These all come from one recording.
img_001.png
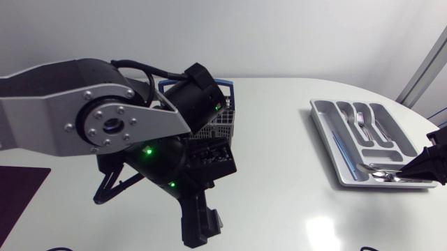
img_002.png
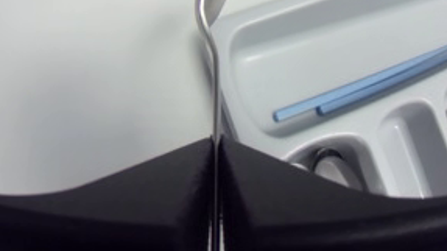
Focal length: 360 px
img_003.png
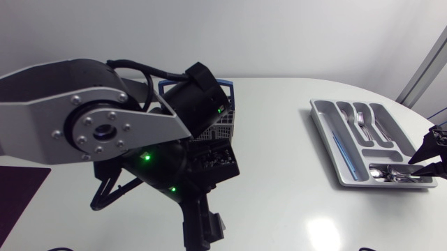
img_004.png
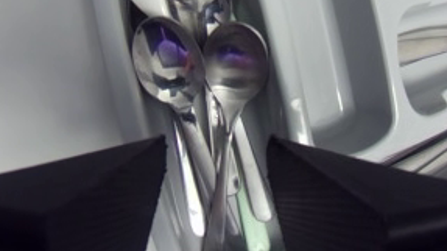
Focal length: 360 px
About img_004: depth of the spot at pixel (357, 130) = 6.6 in
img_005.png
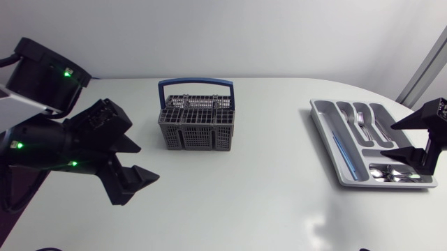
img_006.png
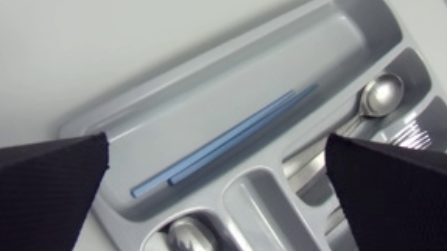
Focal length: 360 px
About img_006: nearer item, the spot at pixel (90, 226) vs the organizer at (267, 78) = the spot at pixel (90, 226)
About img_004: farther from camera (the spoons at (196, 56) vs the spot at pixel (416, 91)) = the spot at pixel (416, 91)
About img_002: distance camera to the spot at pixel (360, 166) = 7.9 in
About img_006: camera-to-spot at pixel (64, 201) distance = 3.2 in
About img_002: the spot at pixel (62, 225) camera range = 1.5 in
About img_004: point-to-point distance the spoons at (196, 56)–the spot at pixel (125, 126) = 1.6 in
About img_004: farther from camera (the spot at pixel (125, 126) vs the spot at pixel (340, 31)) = the spot at pixel (340, 31)
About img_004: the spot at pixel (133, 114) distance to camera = 5.5 in
